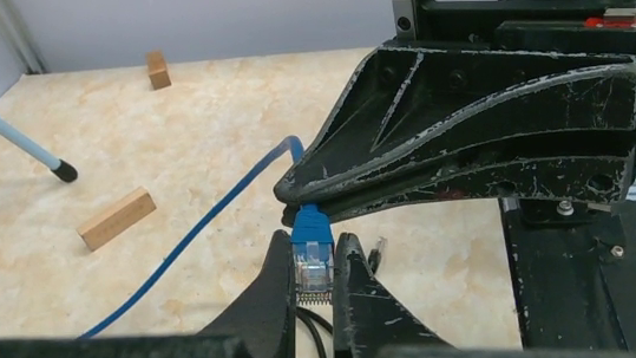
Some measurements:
Q: how far forward must the claw go to be level with the longer wooden block at (137,206)
[centimetres] Reply in plain English.
A: Still 23 cm.
Q: What's the sideways correction so the jaws line up with the longer wooden block at (137,206), in centimetres? Reply in plain English.
A: 18 cm to the left.
